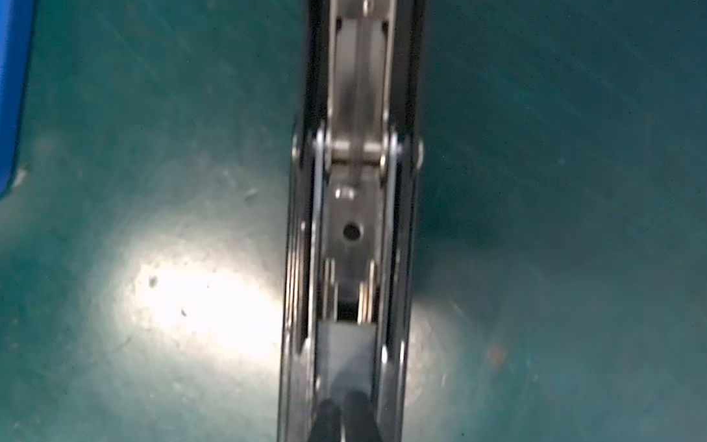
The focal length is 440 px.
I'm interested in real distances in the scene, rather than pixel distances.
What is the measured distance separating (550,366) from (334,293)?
70 millimetres

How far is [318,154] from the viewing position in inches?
3.48

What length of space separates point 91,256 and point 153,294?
0.020 meters

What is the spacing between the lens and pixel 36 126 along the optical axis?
0.111 meters

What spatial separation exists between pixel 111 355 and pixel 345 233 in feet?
0.285

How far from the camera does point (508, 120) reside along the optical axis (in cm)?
10.8

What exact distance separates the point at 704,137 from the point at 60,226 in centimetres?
16.8

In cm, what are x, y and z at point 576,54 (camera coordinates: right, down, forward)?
(5.3, -3.7, 10.3)

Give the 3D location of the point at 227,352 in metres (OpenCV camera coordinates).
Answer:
(-0.037, 0.035, 0.130)

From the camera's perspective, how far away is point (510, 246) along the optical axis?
0.386ft

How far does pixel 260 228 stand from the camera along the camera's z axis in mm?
118

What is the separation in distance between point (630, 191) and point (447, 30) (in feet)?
0.195

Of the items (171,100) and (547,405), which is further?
(547,405)

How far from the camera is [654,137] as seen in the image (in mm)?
108

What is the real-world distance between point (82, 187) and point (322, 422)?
0.283ft

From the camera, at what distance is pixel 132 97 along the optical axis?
10.8cm

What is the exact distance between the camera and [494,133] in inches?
4.28

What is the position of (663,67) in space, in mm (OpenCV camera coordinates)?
(73, -34, 103)

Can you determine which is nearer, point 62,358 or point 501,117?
point 501,117

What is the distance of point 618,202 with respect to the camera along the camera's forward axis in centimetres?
11.3
